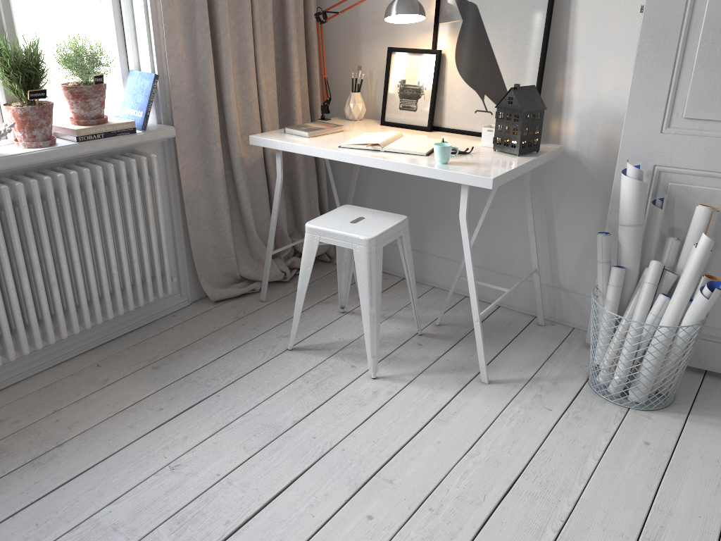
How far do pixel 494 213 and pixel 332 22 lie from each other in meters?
1.19

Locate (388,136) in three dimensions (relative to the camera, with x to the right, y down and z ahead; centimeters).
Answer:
(11, -52, 245)

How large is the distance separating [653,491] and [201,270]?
6.48ft

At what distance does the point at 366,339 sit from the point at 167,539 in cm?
96

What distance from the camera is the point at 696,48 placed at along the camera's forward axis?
6.64 ft

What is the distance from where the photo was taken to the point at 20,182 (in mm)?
2078

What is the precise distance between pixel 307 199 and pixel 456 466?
1.60m

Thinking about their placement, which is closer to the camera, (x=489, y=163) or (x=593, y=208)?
(x=489, y=163)

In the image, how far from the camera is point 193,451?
1.94 m

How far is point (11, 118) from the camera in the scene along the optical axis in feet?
6.79

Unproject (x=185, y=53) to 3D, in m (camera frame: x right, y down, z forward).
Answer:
(-0.69, -0.84, 2.46)

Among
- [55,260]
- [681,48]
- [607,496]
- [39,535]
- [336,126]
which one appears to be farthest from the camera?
[336,126]

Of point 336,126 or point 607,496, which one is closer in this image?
point 607,496

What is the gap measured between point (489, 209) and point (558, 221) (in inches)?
12.3

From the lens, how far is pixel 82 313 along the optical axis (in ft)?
7.63

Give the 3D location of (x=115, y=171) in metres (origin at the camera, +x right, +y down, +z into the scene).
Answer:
(-0.91, -0.36, 2.33)

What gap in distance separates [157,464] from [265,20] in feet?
6.14

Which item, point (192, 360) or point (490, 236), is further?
point (490, 236)

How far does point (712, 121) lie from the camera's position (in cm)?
208

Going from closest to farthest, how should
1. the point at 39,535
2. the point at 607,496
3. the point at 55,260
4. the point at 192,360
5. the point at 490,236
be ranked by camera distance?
the point at 39,535 → the point at 607,496 → the point at 55,260 → the point at 192,360 → the point at 490,236

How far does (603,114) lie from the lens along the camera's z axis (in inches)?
93.5

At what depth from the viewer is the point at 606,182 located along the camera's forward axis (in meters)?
2.45

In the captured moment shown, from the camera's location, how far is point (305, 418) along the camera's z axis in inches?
82.5
